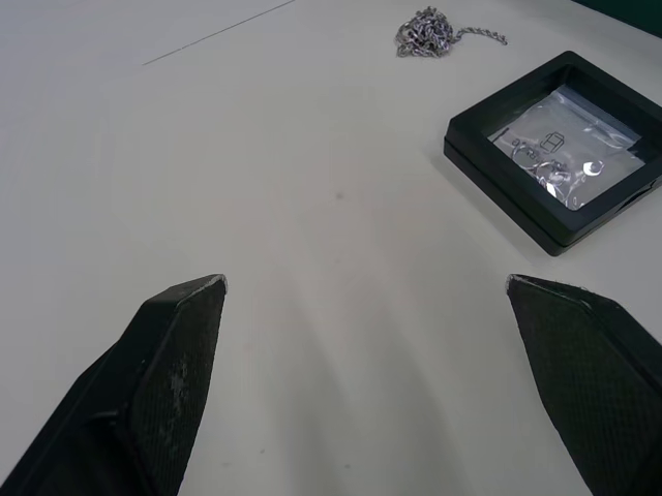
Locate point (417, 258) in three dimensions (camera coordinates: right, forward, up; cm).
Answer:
(3.6, 17.1, -0.4)

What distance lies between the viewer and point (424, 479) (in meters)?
0.13

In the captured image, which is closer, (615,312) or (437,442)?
(615,312)

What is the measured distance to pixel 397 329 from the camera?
0.517 ft

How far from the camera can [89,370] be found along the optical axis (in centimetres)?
6.1

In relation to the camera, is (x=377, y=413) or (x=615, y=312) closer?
(x=615, y=312)

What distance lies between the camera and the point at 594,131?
6.89 inches

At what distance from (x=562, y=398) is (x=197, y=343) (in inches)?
2.83

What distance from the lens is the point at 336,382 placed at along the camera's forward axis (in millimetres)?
153

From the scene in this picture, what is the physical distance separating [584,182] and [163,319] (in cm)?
16.9

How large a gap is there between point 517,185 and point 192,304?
0.13m

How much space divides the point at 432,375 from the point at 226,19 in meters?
0.27

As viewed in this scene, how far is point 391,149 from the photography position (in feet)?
0.65

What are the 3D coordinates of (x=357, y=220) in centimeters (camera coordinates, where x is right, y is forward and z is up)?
(1.2, 18.4, 1.2)

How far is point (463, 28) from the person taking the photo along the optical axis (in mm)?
227

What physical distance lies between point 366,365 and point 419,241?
0.06 metres

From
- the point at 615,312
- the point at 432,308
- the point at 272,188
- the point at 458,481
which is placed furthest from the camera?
the point at 272,188

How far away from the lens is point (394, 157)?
0.645 ft

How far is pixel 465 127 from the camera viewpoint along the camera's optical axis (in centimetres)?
17.3

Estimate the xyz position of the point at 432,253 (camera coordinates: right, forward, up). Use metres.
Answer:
(0.043, 0.171, -0.002)

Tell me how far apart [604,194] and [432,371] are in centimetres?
9.1

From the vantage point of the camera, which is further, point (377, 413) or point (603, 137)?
point (603, 137)

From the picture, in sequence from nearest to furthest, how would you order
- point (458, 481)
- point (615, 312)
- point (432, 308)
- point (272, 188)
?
point (615, 312)
point (458, 481)
point (432, 308)
point (272, 188)
